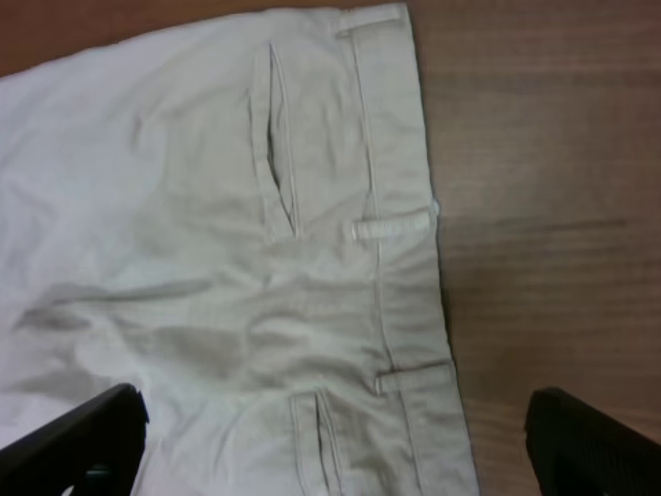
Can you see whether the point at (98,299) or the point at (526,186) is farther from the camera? the point at (98,299)
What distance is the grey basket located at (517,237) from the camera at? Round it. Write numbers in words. can't see any grey basket
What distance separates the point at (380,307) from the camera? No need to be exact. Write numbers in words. three hundred twelve millimetres
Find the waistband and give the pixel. (384,124)
